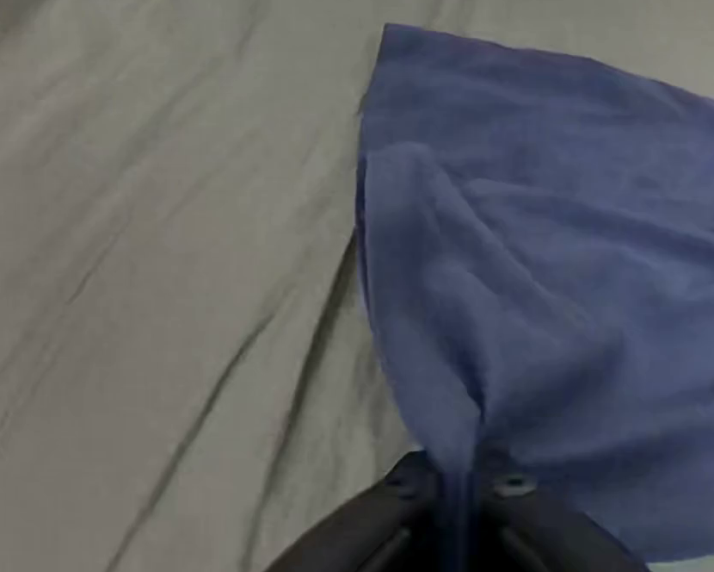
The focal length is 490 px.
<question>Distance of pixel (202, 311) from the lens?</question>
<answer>19.6 centimetres</answer>
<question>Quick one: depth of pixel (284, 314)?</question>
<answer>19.6 centimetres</answer>
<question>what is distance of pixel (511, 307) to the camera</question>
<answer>18.1 centimetres</answer>
